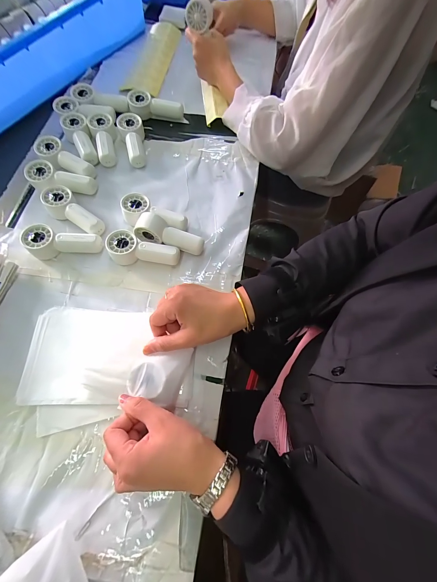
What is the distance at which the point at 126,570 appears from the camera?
278 mm

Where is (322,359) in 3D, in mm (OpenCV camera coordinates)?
(99, 65, 245)

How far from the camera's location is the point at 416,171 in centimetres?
158.4

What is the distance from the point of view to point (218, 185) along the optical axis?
0.493 m

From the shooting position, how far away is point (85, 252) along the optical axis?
41.1 cm

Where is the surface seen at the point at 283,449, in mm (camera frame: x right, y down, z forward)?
(87, 213, 344)

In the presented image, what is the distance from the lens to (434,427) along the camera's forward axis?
0.461ft

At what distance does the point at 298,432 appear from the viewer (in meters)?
0.317

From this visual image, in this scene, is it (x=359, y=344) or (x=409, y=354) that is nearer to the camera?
(x=409, y=354)

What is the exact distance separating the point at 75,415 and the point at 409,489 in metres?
0.348

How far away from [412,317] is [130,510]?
0.353 m

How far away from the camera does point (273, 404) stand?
38.9 cm

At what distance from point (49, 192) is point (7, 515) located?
43.8cm

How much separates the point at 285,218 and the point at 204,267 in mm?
556

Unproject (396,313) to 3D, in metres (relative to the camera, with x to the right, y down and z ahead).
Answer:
(0.129, 0.016, 0.186)

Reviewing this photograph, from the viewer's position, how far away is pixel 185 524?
0.298 m

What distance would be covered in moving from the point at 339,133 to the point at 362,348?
0.476m

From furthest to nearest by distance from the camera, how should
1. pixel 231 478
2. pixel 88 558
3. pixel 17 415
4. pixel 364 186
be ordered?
1. pixel 364 186
2. pixel 17 415
3. pixel 88 558
4. pixel 231 478

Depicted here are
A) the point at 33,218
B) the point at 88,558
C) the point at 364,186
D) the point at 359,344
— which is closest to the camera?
the point at 359,344

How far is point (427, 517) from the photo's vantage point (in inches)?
5.10

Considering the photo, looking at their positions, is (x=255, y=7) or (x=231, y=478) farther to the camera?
(x=255, y=7)

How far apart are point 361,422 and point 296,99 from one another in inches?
19.31
